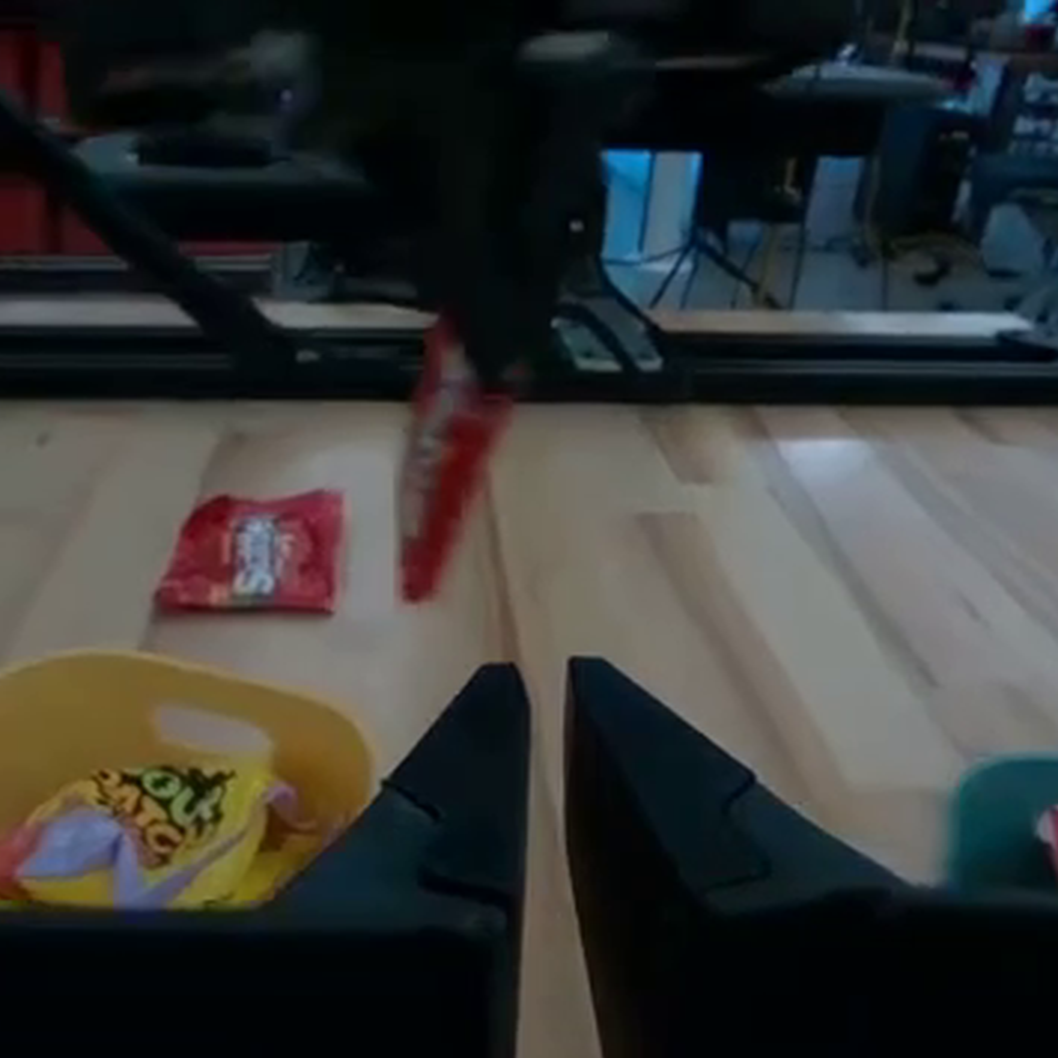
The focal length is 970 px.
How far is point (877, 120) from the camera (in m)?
0.853
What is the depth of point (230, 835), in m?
0.195
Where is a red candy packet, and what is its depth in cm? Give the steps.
Pixel: (254, 555)
Endpoints: (175, 548), (339, 551)
Apparent span = √((339 − 175)² + (551 − 548)²) = 164 px
Physical span ≈ 6.8 cm
Distance = focal length × physical span ÷ apparent span = 970 × 6.8 ÷ 164 = 40.2 cm
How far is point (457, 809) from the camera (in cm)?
7.0
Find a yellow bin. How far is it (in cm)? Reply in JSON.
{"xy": [55, 722], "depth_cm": 24.5}
